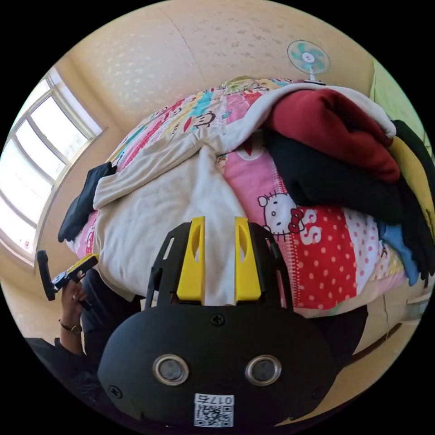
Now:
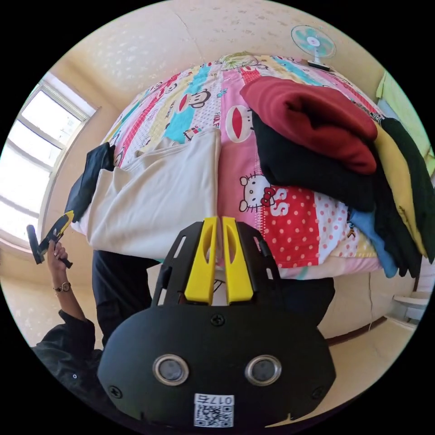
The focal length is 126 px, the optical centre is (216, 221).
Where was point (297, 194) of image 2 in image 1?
[327, 214]
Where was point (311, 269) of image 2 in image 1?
[348, 302]
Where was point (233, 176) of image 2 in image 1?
[250, 196]
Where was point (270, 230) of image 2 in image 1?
[303, 264]
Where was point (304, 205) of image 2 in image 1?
[336, 227]
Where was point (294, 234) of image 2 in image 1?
[330, 265]
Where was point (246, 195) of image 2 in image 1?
[268, 219]
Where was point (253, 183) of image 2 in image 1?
[275, 203]
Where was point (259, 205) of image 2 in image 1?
[287, 232]
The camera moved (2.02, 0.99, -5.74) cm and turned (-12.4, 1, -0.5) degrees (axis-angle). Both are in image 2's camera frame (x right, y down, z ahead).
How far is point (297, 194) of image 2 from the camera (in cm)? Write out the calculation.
In image 1: (327, 214)
Lens distortion: too large to triangulate
Depth by eye ~ 21.2 cm
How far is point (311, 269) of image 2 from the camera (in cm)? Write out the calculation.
In image 1: (348, 302)
Lens distortion: too large to triangulate
Depth by eye ~ 19.6 cm
